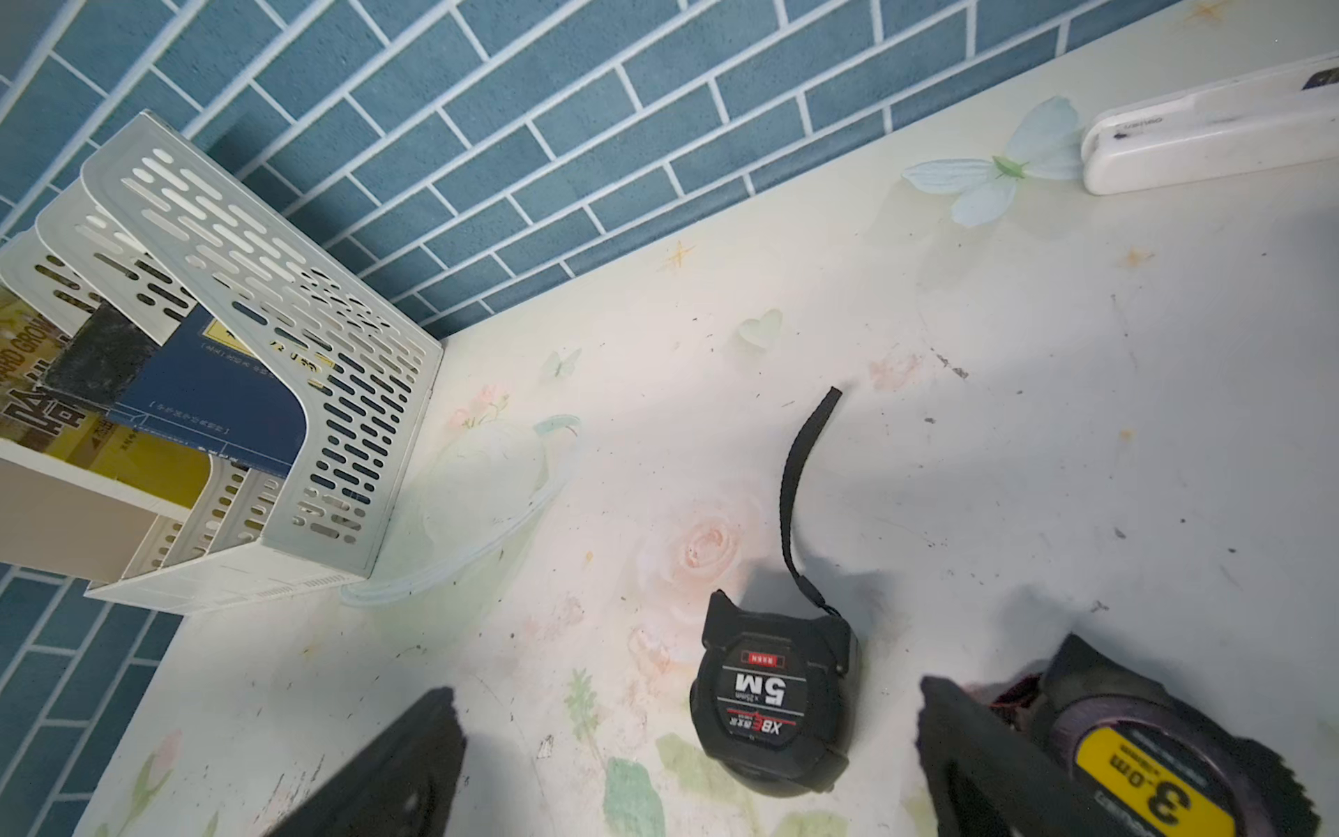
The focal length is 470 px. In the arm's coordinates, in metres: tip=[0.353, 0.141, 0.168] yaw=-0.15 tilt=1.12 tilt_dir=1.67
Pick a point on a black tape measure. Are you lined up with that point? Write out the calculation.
Black tape measure: pixel (776, 713)
Spot straight below the gripper: (818, 741)
Gap right in the picture ≈ -0.016 m
Gap up in the picture ≈ 0.010 m
Picture right, in the arm's axes = (cos(yaw), sin(yaw)) = (cos(-0.15), sin(-0.15)) = (0.989, -0.149)
Picture up, in the arm's axes = (-sin(yaw), cos(yaw)) = (0.149, 0.989)
Move = gap right × picture right + gap up × picture up = -0.016 × (0.989, -0.149) + 0.010 × (0.149, 0.989) = (-0.014, 0.012) m
New position = tip + move = (0.353, 0.141) + (-0.014, 0.012) = (0.339, 0.153) m
Distance to move = √((-0.014)² + 0.012²) = 0.018 m
Lined up (within 0.02 m)? 0.018 < 0.02, so yes
